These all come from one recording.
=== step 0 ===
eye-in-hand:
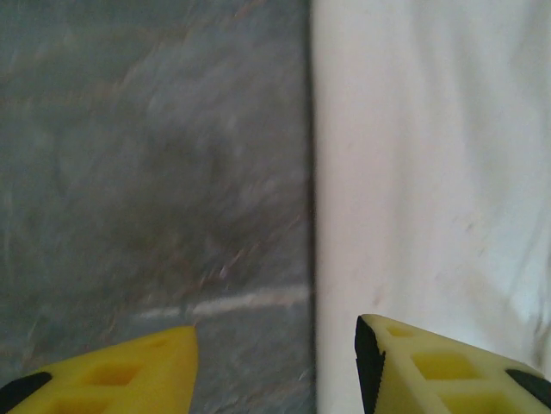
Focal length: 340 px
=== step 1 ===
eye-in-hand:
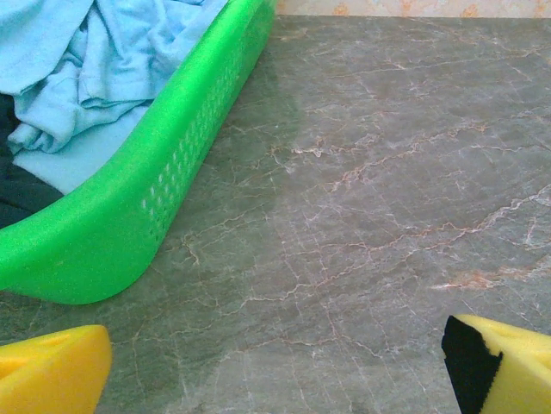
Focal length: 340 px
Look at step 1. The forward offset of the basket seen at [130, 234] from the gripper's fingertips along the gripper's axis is 6 cm.
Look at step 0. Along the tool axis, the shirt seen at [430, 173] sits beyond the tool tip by 7 cm.
